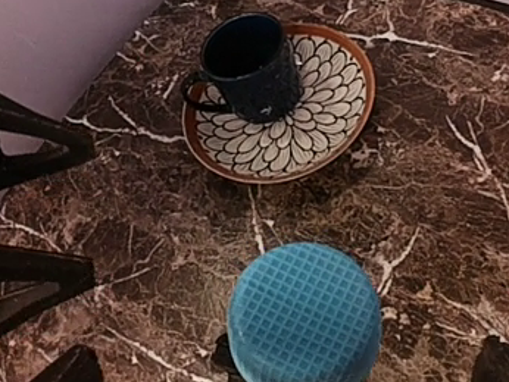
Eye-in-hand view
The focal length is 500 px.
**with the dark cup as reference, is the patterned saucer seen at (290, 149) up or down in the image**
down

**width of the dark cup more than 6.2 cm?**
Yes.

